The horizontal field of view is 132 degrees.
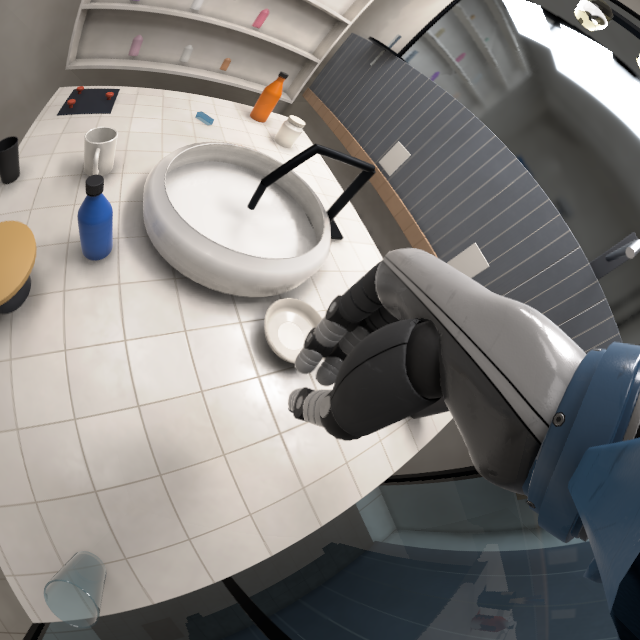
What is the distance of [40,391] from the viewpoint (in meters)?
0.232

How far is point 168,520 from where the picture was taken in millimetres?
263

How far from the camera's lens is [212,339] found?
0.427 meters

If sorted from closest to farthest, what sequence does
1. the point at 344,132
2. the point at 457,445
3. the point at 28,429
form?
the point at 28,429
the point at 457,445
the point at 344,132

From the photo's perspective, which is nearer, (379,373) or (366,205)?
(379,373)

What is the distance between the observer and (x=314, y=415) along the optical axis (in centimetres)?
16.3

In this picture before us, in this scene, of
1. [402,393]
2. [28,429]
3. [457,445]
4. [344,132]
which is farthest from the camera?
[344,132]

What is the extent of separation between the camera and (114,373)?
31.3cm

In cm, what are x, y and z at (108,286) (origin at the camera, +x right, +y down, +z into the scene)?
(-34.0, -5.4, 35.4)

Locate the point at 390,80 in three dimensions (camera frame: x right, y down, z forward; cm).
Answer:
(33.2, -112.8, 93.4)

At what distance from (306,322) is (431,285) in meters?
0.434

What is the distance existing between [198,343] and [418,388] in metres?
0.387

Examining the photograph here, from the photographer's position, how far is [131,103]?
54.4 cm

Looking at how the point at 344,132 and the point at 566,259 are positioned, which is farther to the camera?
the point at 344,132

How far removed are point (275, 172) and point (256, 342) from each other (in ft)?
1.080

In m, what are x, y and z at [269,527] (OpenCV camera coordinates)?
(-0.076, 0.312, 0.332)

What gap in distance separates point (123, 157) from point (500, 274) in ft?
3.787

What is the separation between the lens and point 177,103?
0.660 m

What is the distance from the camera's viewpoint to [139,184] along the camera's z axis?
0.462m

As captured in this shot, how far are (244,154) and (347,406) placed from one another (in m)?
0.716

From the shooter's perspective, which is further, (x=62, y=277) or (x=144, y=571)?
(x=62, y=277)

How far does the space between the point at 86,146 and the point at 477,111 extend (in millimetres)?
1282

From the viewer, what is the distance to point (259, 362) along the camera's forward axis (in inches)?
18.01
